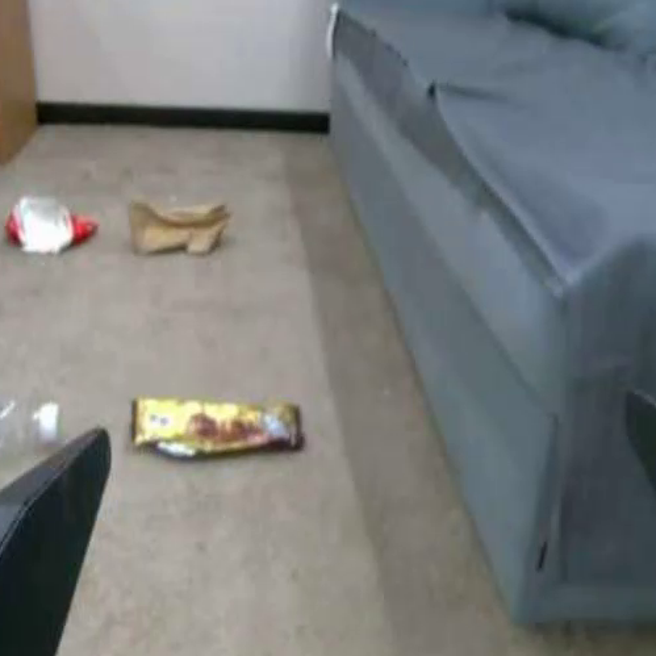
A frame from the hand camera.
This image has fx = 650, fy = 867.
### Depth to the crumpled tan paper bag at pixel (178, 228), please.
1195mm

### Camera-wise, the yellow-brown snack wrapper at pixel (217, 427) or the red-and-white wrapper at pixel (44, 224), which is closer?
The yellow-brown snack wrapper

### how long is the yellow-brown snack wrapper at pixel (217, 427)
200mm

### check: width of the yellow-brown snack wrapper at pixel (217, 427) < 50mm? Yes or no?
No

